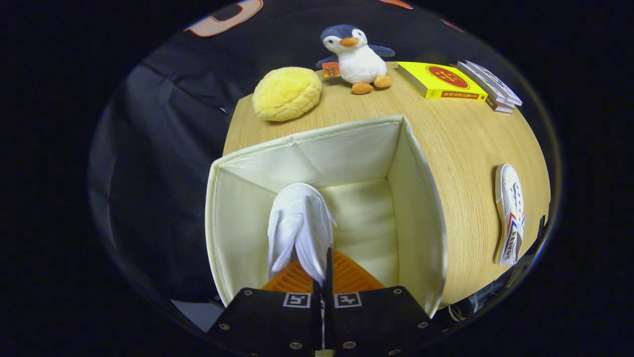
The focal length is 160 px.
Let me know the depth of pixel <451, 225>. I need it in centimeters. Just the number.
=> 20.8
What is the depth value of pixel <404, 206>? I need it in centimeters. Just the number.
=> 17.5
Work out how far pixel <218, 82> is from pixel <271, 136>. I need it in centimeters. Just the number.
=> 56.9
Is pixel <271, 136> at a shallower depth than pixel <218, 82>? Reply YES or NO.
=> YES
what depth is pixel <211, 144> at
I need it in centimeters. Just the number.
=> 63.3
